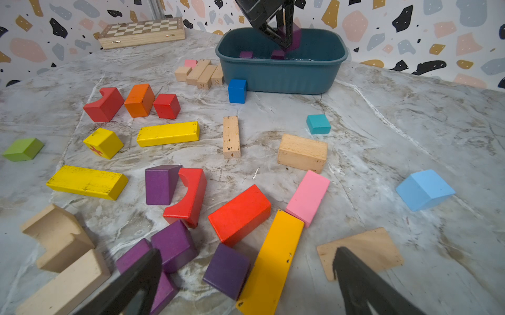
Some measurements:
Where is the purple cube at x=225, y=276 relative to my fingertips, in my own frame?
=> 2 centimetres to the left, 6 centimetres down, 3 centimetres forward
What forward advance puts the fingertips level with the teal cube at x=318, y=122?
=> 21 centimetres
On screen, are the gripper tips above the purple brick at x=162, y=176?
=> no
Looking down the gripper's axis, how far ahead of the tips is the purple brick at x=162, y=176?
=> 12 centimetres
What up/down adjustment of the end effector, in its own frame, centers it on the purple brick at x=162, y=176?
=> 3 centimetres down
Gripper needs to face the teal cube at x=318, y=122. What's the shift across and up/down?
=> 11 centimetres to the right, 1 centimetre up
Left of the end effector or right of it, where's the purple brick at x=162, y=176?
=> left
